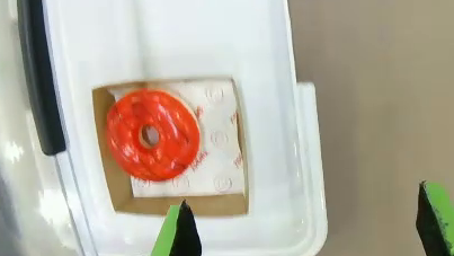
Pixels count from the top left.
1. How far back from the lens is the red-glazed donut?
around 36.2 cm
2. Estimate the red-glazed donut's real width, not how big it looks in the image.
around 9.0 cm
